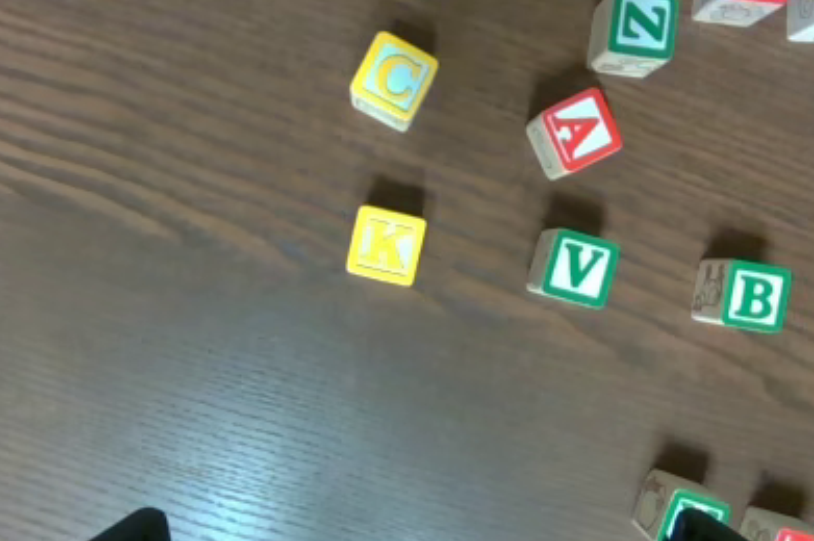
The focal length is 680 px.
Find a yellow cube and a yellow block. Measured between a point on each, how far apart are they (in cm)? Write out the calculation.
Yellow cube: pixel (396, 73), depth ≈ 29.1 cm
Yellow block: pixel (388, 229), depth ≈ 29.6 cm
Difference in the image plane ≈ 6.7 cm
Depth difference = 29.6 − 29.1 = 0.5 cm
Straight-line distance = √(difference in the image plane² + depth difference²) = √(6.7² + 0.5²) = 6.7 cm
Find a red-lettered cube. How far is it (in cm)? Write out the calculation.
Position in the image: (571, 132)
Edges: (537, 153), (612, 116)
Span in pixels = √((612 − 537)² + (153 − 116)²) = 84 px
Real span ≈ 3.6 cm
Depth = focal length × real span / span in pixels = 680 × 3.6 / 84 = 29.1 cm
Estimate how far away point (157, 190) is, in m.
0.317
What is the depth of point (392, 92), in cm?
29.2
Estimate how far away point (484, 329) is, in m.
0.332
